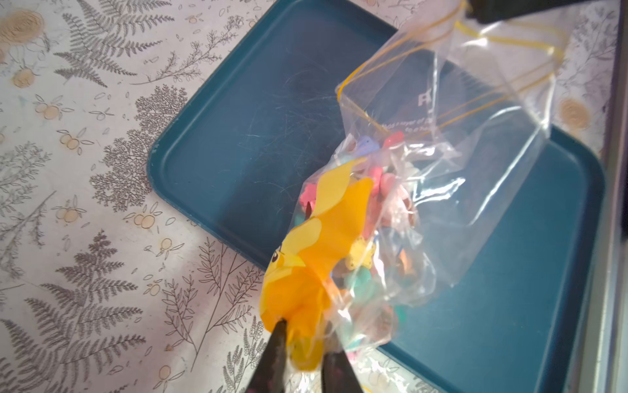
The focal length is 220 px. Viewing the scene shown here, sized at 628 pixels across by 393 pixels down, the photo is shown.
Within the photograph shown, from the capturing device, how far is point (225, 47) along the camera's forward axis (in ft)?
0.740

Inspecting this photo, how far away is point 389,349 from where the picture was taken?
172 millimetres

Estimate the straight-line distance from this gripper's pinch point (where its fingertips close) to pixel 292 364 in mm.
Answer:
16

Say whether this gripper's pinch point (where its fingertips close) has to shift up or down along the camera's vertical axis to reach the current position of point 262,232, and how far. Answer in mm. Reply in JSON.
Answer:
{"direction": "up", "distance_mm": 28}

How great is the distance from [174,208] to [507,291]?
29.5cm

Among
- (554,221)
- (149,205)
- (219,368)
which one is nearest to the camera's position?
(219,368)

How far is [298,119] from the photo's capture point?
0.678ft

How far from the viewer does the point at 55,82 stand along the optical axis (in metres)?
0.203

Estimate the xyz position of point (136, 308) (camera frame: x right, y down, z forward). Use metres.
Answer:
(-0.130, 0.075, 0.167)

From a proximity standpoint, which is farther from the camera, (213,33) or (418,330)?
(213,33)

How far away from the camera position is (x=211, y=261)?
17.9 cm

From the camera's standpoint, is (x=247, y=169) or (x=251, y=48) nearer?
(x=247, y=169)

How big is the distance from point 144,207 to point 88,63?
14.9 centimetres

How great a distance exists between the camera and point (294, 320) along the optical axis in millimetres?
84

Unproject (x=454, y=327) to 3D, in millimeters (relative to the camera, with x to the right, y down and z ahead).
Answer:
(122, 95, 180)

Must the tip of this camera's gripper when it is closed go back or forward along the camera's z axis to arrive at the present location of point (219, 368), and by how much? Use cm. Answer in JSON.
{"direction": "forward", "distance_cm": 6.7}

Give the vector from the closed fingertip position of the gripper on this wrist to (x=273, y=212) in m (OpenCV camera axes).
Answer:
(-0.028, -0.043, 0.089)

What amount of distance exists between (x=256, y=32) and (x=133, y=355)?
0.944 ft

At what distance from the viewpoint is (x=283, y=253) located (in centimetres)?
9.4

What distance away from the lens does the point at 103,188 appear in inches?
7.29

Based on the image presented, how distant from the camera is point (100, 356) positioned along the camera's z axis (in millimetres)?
159

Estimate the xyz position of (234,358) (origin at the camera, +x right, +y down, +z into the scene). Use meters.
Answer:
(-0.054, 0.109, 0.165)

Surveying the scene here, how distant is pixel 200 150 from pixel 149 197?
0.184ft

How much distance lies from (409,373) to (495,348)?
7.6 centimetres

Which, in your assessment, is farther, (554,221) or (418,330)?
(554,221)

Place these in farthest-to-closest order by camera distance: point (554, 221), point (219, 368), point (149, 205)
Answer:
1. point (554, 221)
2. point (149, 205)
3. point (219, 368)
